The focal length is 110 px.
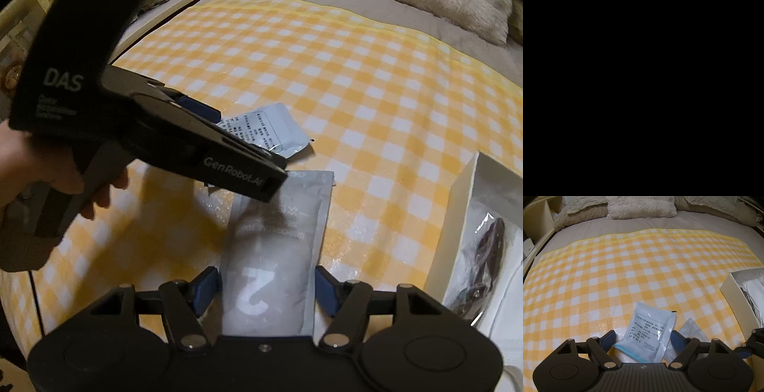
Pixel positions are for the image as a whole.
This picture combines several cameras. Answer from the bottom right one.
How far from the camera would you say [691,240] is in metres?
0.30

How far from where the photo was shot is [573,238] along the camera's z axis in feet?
1.08

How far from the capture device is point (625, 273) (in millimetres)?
226

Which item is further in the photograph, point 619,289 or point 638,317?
point 619,289

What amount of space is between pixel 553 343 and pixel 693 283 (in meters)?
0.29

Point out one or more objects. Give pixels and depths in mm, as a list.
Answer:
- yellow-and-white checked plastic sheet [628, 268]: 234 mm
- white open cardboard box [734, 292]: 161 mm

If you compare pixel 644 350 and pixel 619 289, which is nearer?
pixel 644 350

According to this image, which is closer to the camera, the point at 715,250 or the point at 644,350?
the point at 644,350

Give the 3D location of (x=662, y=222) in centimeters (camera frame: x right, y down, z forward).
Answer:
(8.3, -34.7, 37.7)

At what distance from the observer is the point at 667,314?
0.546 ft

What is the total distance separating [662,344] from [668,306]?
0.227 ft

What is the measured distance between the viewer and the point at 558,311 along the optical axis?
0.556 ft

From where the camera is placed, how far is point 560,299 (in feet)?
0.60

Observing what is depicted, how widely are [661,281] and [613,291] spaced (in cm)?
9.6

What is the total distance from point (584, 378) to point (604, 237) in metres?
0.39

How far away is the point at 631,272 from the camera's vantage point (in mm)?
227

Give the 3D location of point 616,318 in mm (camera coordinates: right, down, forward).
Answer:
(-41, 21, 171)

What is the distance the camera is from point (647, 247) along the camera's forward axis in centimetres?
27.4
